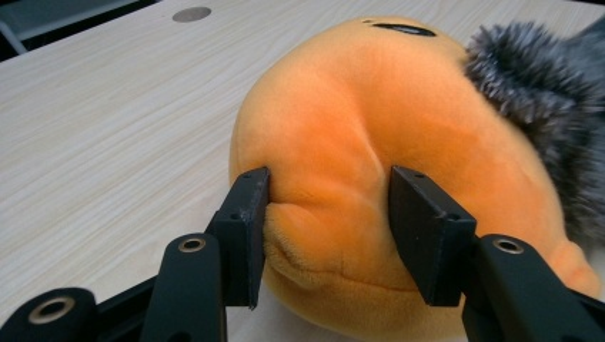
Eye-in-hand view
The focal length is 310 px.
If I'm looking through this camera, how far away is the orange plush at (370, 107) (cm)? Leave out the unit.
10.5
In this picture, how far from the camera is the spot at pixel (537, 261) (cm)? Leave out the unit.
6.1
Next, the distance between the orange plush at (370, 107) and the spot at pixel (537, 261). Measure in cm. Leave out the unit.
6.4
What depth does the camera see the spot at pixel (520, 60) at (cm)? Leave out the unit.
9.7
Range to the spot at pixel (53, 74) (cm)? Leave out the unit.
31.5
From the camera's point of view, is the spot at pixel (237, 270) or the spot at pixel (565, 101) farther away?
spot at pixel (565, 101)
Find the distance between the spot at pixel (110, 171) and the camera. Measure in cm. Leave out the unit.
21.4
